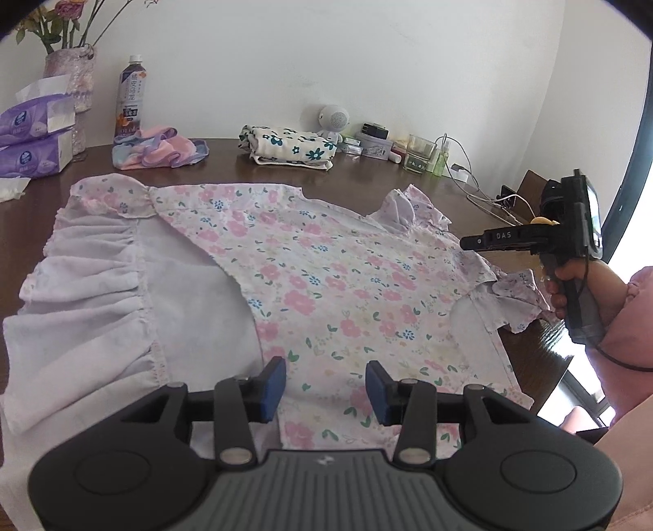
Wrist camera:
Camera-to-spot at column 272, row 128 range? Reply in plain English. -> As far as I can tell, the spot at column 272, row 128 is 20.6 in from the camera.
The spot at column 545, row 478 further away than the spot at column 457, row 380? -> no
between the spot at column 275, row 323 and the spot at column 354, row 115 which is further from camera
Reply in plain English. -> Between the spot at column 275, row 323 and the spot at column 354, row 115, the greater distance from the camera belongs to the spot at column 354, row 115.
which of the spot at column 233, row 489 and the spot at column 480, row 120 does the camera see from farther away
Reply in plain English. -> When the spot at column 233, row 489 and the spot at column 480, row 120 are compared by camera distance, the farther is the spot at column 480, row 120.
